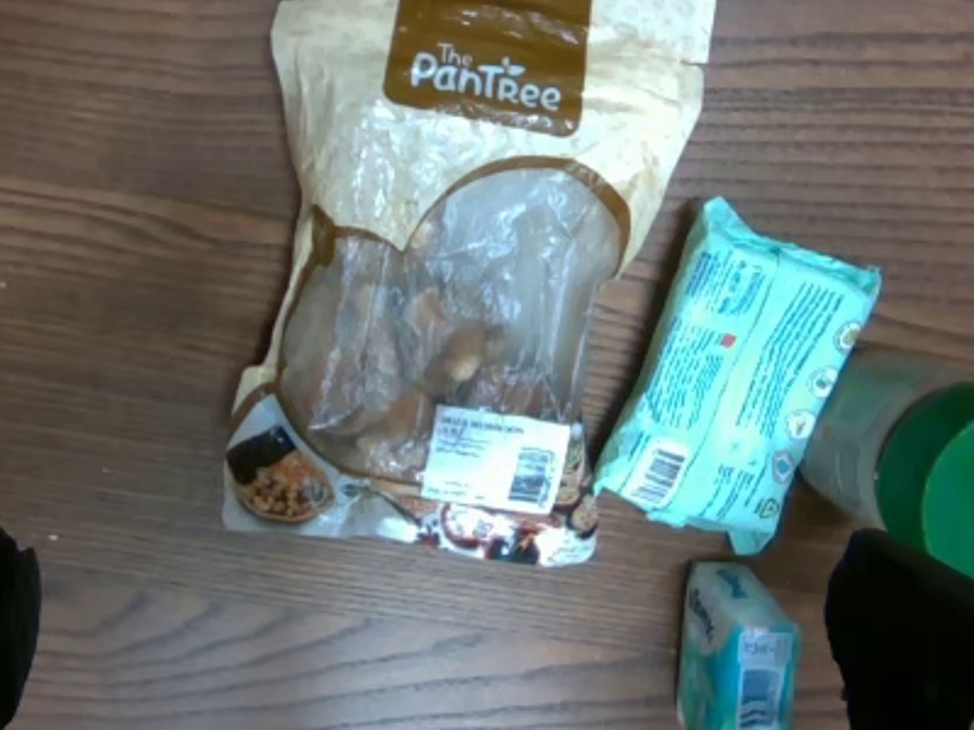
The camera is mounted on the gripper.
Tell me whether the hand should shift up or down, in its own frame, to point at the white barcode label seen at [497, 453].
Down
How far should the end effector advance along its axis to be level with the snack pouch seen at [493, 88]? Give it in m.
About 0.208 metres
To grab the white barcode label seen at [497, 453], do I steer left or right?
Right
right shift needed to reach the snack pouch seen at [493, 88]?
Yes
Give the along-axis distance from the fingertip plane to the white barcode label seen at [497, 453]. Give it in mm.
About 160 millimetres
